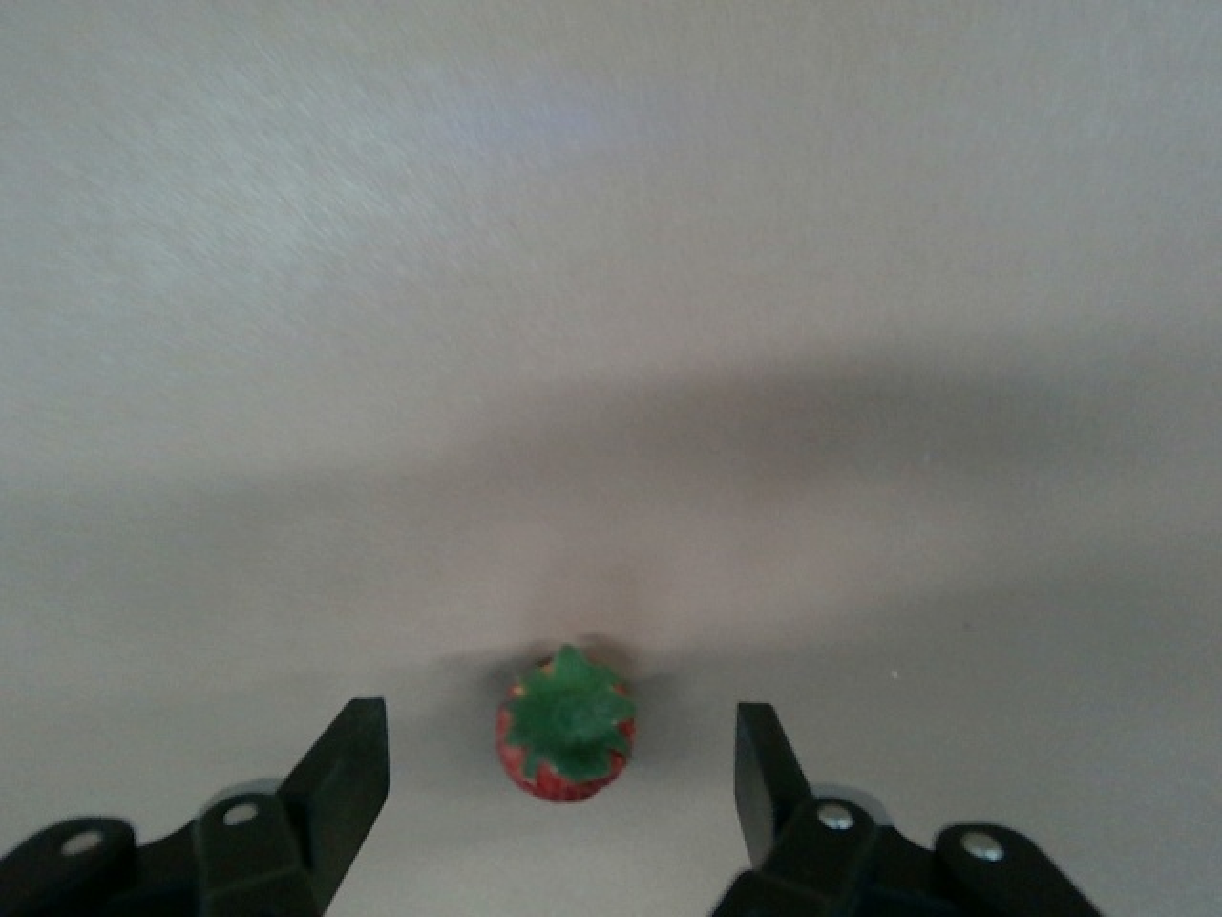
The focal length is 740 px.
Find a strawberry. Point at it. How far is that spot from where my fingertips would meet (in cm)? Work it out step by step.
Where the fingertips would meet: pixel (567, 730), depth ≈ 16.4 cm
Strawberry: pixel (566, 721), depth ≈ 15.6 cm
Forward = object depth − fingertip depth = 15.6 − 16.4 = -0.8 cm
Right of the fingertips ≈ 0.0 cm
Down from the fingertips ≈ -0.5 cm
Straight-line distance = √(forward² + right² + down²) = √((-0.8)² + 0.0² + (-0.5)²) = 0.9 cm
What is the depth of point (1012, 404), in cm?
15.8
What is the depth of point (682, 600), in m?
0.17
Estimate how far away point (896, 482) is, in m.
0.16
